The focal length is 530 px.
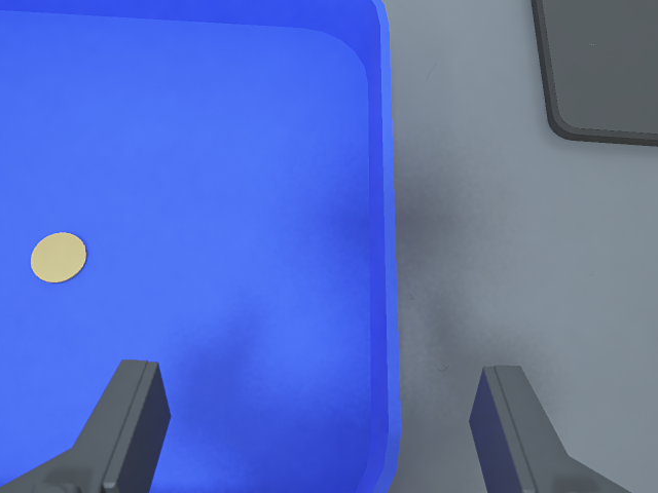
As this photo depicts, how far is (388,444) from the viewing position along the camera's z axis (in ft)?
0.50

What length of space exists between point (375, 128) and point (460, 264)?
0.210 ft

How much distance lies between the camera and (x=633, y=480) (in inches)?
7.43

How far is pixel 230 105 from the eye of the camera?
0.768 feet

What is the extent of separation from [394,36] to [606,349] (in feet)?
0.55

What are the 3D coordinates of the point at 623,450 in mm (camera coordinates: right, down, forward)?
(105, 73, 192)

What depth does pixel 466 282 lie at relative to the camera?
21.3 centimetres

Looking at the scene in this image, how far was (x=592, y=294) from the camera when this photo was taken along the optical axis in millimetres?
215

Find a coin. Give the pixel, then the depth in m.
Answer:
[59, 258], 0.200 m

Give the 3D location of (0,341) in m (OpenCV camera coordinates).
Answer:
(-0.118, 0.034, 0.189)

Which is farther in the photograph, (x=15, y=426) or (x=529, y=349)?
(x=529, y=349)

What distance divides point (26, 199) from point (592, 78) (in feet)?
0.83

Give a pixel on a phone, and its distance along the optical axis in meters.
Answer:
(618,73), 0.249 meters

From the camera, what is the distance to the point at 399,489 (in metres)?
0.18

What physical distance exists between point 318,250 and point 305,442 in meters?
0.07

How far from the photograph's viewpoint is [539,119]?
246 mm

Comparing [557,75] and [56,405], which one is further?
[557,75]

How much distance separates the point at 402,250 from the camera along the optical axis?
0.710 ft

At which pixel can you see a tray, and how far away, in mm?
(177, 222), 211 mm
